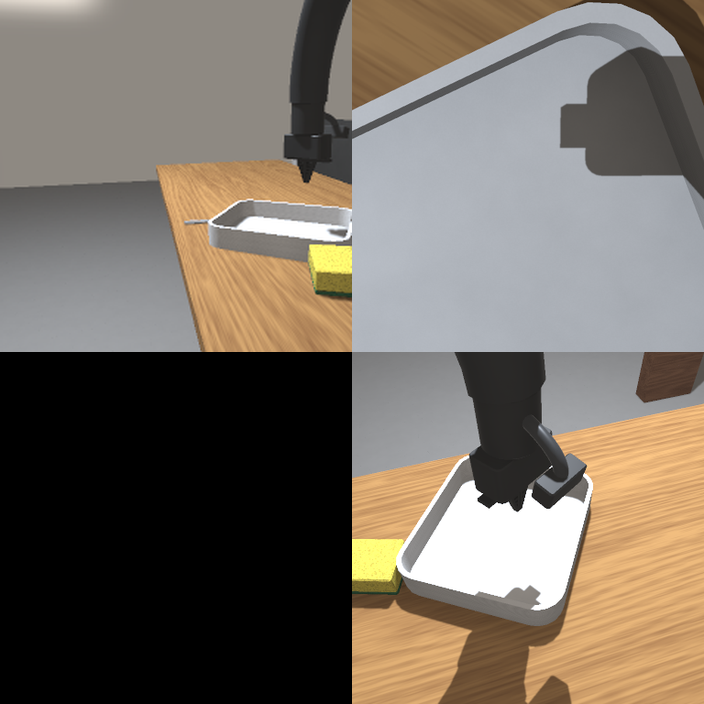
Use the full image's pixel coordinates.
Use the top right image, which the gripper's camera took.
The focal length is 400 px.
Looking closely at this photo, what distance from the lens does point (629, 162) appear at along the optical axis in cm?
19.7

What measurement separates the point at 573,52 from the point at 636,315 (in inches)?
5.61

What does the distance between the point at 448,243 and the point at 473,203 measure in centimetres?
2.6

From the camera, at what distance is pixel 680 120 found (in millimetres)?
162

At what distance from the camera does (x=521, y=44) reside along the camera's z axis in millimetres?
147

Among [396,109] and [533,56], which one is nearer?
[396,109]

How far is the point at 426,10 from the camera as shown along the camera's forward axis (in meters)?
0.19

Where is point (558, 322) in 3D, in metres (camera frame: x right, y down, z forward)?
(0.017, 0.080, 0.218)

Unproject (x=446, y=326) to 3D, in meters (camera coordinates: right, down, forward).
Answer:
(-0.045, 0.083, 0.221)

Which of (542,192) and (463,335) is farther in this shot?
(463,335)

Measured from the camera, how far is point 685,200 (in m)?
0.20

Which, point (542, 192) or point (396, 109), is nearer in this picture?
point (396, 109)

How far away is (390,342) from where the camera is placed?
225mm

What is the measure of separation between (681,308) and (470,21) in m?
0.18

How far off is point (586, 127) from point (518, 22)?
58 millimetres

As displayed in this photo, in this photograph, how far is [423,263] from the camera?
213 mm

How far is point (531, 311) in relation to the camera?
21.7 cm
